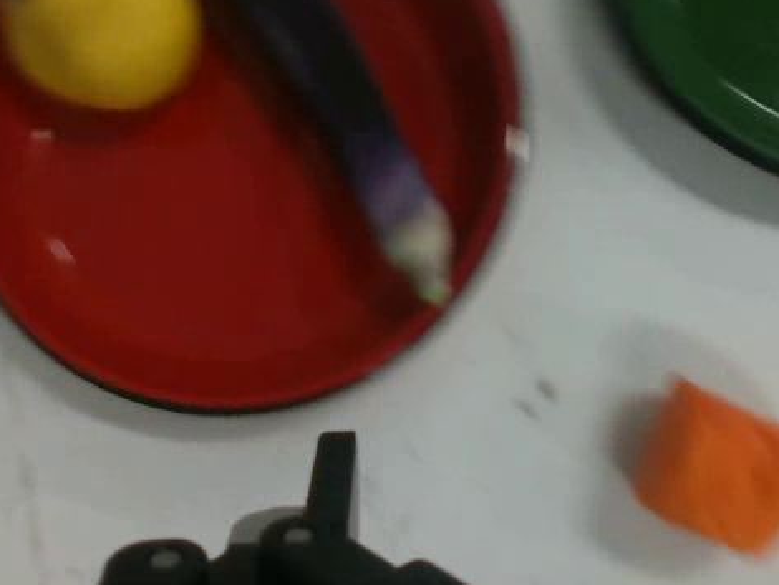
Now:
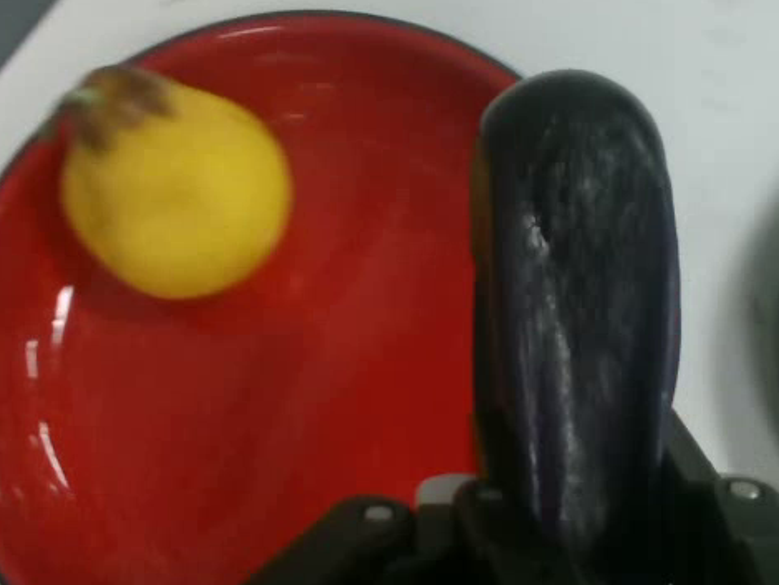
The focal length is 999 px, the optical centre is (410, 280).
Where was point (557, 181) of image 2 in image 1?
out of view
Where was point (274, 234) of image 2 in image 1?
[188, 34]
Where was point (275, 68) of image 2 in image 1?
out of view
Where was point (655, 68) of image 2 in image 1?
out of view
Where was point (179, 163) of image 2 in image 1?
out of view
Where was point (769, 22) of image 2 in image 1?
out of view
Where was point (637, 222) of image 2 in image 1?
out of view
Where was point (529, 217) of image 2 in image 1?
out of view
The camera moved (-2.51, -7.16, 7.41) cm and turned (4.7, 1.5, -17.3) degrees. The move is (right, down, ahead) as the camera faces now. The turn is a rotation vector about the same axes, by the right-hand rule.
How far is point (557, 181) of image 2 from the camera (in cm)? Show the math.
Same point in image 1: out of view, so can't triangulate
Depth: about 14.7 cm
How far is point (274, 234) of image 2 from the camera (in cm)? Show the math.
Same point in image 1: (188, 34)
Lens distortion: small
Corrected for the turn = (188, 34) rotated by (-4.7, -1.5, 17.3) degrees = (235, 60)
Shift in y = 60 - 234 = -174 px
Pixels from centre = 60 - 280 = -220 px
Depth = (focal length * move down - pixels from centre * move ahead) / shift = (999 * (-7.16) - (-220) * 7.41) / (-174) = (-7152.84 - (-1630.2)) / (-174) = -5522.64 / (-174) = 31.7 cm
